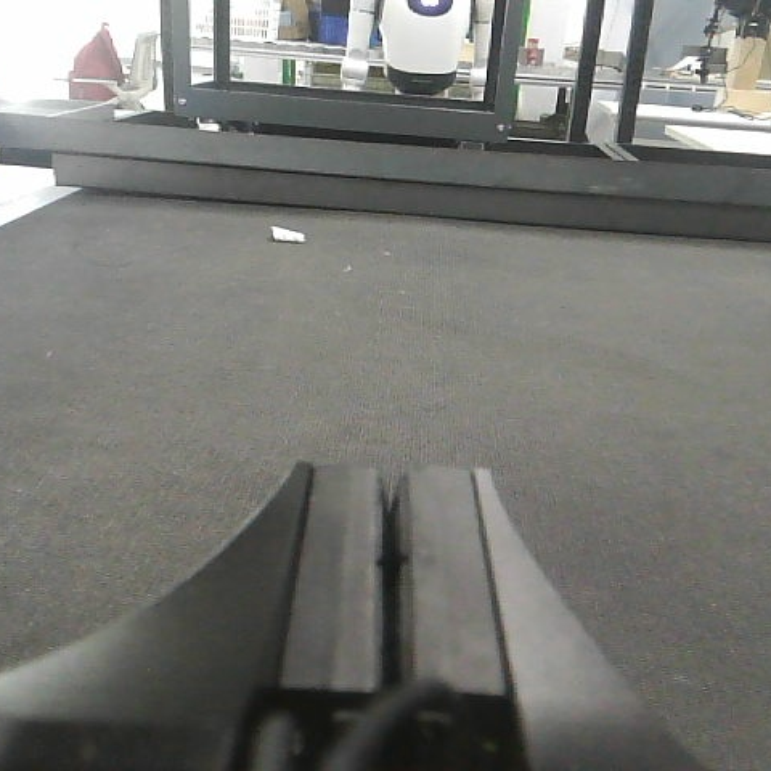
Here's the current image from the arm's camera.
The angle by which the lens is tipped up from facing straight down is 65 degrees.
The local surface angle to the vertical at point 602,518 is 90 degrees.
